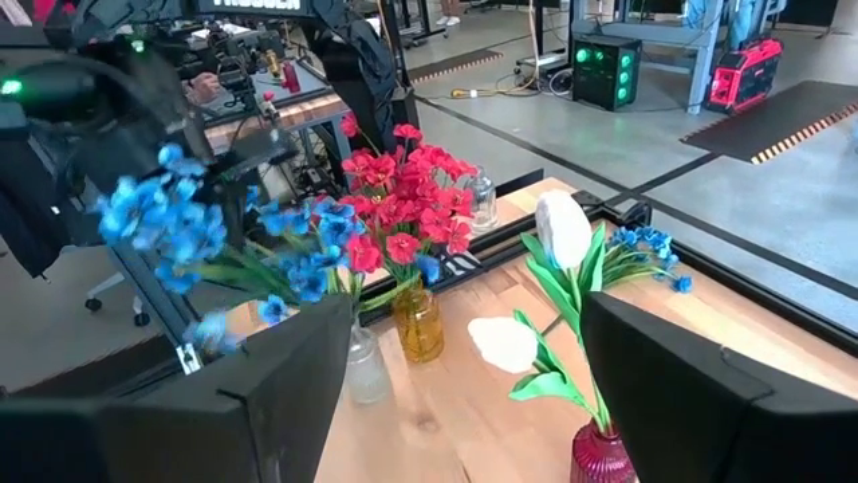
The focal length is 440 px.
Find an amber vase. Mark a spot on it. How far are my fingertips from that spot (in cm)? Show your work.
Where the fingertips would meet: at (469, 311), depth ~ 10.9 cm
Amber vase: at (418, 322), depth ~ 59.1 cm
Forward = object depth - fingertip depth = 59.1 - 10.9 = 48.2 cm
Right of the fingertips ~ -2.2 cm
Down from the fingertips ~ 9.7 cm
Straight-line distance = sqrt(forward**2 + right**2 + down**2) = sqrt(48.2**2 + (-2.2)**2 + 9.7**2) = 49.2 cm
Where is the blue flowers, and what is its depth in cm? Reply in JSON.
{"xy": [153, 220], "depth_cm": 30.0}
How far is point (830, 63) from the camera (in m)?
3.539
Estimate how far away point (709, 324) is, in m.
0.605
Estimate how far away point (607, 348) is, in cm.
9.2
